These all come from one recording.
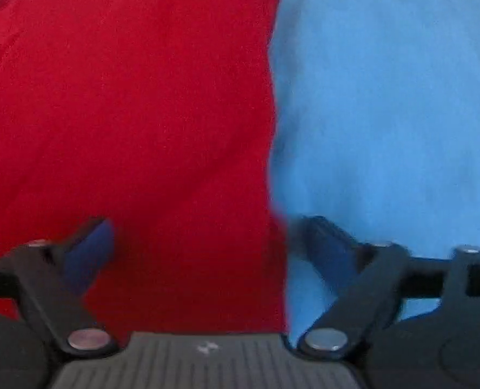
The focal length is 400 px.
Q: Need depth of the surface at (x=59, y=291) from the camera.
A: 7.3 centimetres
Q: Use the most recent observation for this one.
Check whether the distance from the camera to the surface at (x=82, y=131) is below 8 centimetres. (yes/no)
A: No
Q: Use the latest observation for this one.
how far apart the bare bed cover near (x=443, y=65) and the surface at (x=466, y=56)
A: 1.4 centimetres
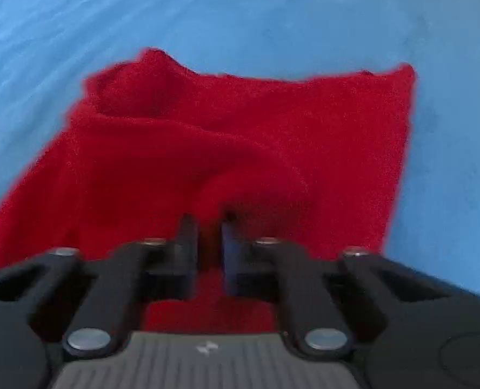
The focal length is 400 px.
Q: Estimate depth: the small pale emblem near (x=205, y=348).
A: 6.0 centimetres
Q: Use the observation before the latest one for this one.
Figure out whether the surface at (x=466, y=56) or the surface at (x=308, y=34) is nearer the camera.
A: The surface at (x=466, y=56)
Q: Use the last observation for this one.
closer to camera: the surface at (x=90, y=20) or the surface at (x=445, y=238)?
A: The surface at (x=445, y=238)
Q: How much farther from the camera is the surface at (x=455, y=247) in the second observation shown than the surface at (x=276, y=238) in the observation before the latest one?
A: 5.3 centimetres
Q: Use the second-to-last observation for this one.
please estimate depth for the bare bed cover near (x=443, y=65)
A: 15.2 centimetres
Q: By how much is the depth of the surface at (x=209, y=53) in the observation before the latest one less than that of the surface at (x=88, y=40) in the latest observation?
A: 21.6 centimetres
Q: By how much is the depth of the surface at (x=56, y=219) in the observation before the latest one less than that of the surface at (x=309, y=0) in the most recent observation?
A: 24.7 centimetres
